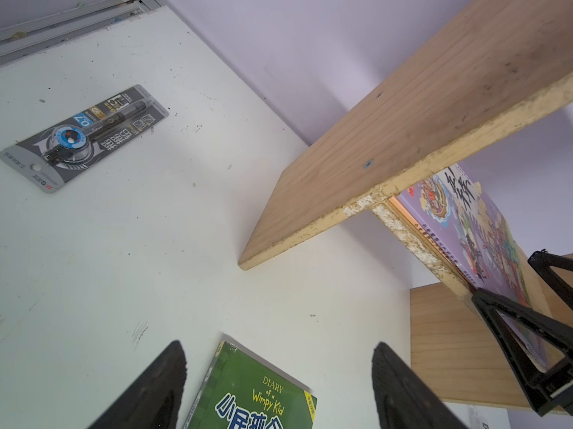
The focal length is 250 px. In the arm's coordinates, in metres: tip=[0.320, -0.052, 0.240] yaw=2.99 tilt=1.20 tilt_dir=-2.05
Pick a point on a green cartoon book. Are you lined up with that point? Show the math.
Green cartoon book: pixel (250, 396)
Going straight down, the gripper lands at: (132, 379)
Offset right in the picture ≈ 0.123 m
Offset up in the picture ≈ -0.012 m
Picture right, in the arm's axes = (cos(yaw), sin(yaw)) = (cos(2.99), sin(2.99)) = (-0.989, 0.151)
Picture up, in the arm's axes = (-sin(yaw), cos(yaw)) = (-0.151, -0.989)
Move = offset right * picture right + offset up * picture up = 0.123 * (-0.989, 0.151) + (-0.012) * (-0.151, -0.989) = (-0.120, 0.030) m
New position = tip + move = (0.320, -0.052) + (-0.120, 0.030) = (0.200, -0.022) m
Distance to move = sqrt((-0.120)^2 + 0.030^2) = 0.124 m
Lined up (within 0.02 m)? 0.124 >= 0.02, so no
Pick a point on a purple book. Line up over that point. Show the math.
Purple book: pixel (447, 203)
Going straight down, the gripper lands at: (132, 379)
Offset right in the picture ≈ 0.184 m
Offset up in the picture ≈ 0.130 m
Picture right, in the arm's axes = (cos(yaw), sin(yaw)) = (cos(2.99), sin(2.99)) = (-0.989, 0.151)
Picture up, in the arm's axes = (-sin(yaw), cos(yaw)) = (-0.151, -0.989)
Move = offset right * picture right + offset up * picture up = 0.184 * (-0.989, 0.151) + 0.130 * (-0.151, -0.989) = (-0.202, -0.101) m
New position = tip + move = (0.320, -0.052) + (-0.202, -0.101) = (0.118, -0.153) m
Distance to move = sqrt((-0.202)^2 + (-0.101)^2) = 0.226 m
Lined up to begin with (within 0.02 m)? 0.226 >= 0.02, so no
